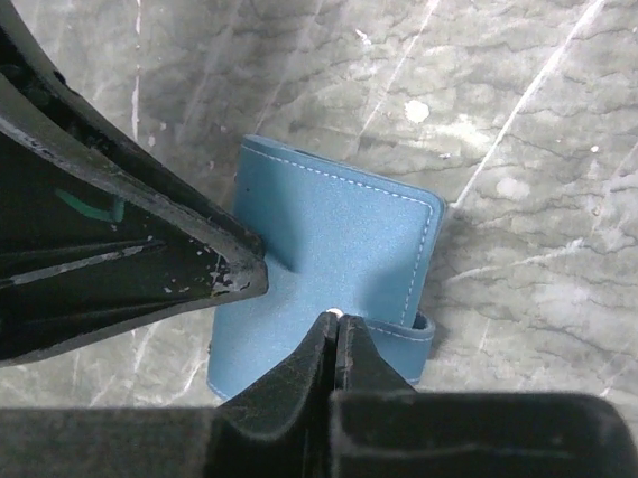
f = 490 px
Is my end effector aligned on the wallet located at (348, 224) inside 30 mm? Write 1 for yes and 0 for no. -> 1
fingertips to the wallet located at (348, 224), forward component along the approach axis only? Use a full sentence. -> The forward offset of the wallet located at (348, 224) from the gripper's fingertips along the approach axis is 28 mm.
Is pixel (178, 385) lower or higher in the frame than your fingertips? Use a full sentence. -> Pixel (178, 385) is lower in the frame.
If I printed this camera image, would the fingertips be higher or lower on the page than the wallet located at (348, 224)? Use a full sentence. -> In the camera image, the fingertips appear lower than the wallet located at (348, 224).
